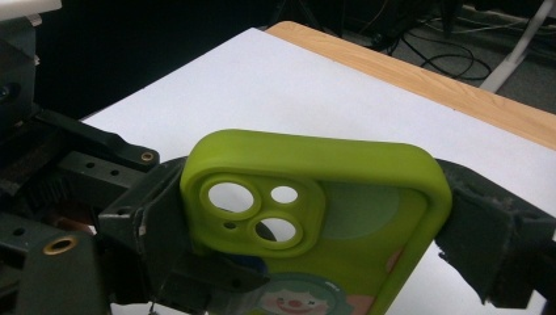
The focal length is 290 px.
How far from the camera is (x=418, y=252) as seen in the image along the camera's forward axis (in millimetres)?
81

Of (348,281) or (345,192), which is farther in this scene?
(348,281)

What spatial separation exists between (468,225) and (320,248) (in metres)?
0.044

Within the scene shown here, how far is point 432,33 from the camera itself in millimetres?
1671

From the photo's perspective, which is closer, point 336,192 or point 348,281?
point 336,192

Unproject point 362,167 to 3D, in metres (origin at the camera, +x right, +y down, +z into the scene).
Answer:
(0.022, 0.003, 0.073)

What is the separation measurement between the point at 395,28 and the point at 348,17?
264 millimetres

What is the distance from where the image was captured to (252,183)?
3.13 inches

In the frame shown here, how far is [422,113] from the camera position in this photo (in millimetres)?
382

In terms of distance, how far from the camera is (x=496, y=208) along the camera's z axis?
0.200ft

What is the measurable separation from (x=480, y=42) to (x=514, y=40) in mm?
170

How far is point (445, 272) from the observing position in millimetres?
253

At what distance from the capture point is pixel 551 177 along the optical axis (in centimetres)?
30.5

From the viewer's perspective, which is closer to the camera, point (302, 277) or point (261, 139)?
point (261, 139)

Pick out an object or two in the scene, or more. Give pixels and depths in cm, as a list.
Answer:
- case (366, 217): 8.4 cm

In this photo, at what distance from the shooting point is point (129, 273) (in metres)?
0.068

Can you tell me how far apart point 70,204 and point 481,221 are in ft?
0.489

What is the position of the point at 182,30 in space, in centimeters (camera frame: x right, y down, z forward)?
(-38.0, -50.6, 114.0)
